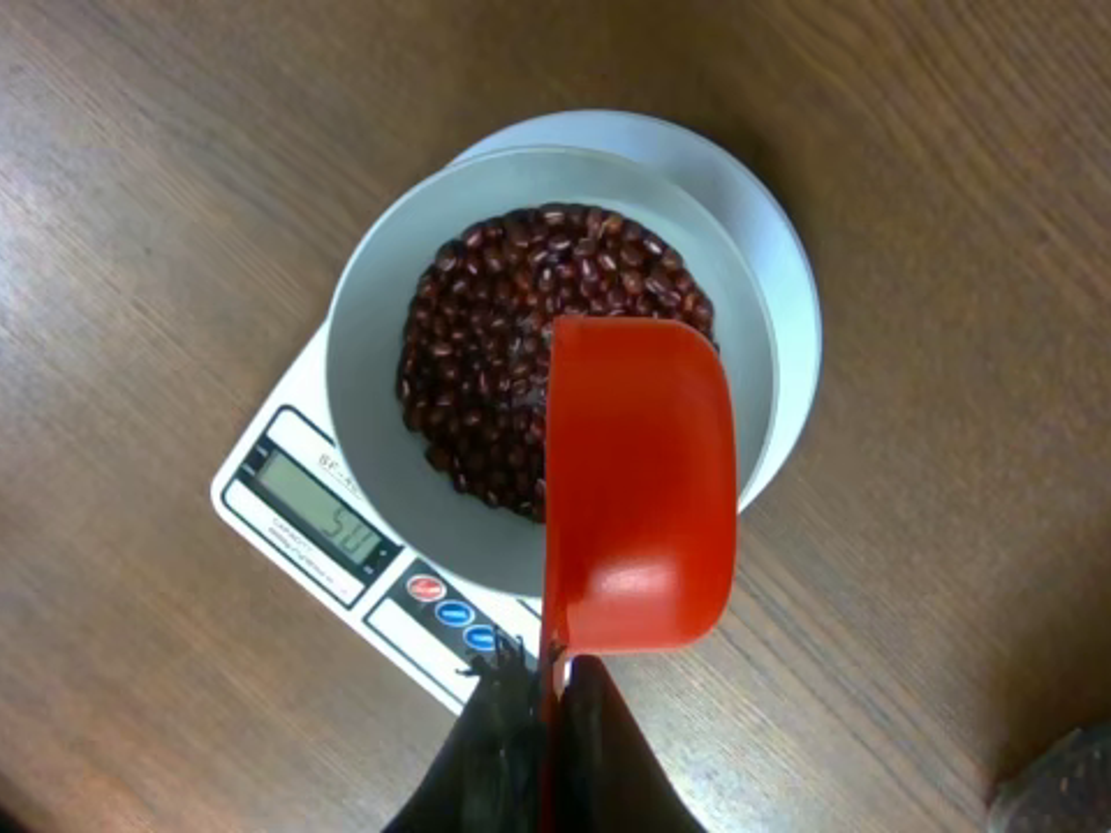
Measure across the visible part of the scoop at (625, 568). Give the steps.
True size ≈ 2.6 cm
Edge pixels: (547, 566), (732, 572)
Size in pixels = √((732 - 547)² + (572 - 566)²) = 185 px
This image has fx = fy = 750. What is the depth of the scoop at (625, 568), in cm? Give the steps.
Distance from the camera = focal length · true size / size in pixels = 750 · 2.6 / 185 = 10.5 cm
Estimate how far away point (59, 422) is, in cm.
31.2
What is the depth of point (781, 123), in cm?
25.3
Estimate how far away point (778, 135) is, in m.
0.25
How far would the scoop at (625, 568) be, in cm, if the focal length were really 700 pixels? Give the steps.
Distance from the camera = focal length · true size / size in pixels = 700 · 2.6 / 185 = 9.8 cm
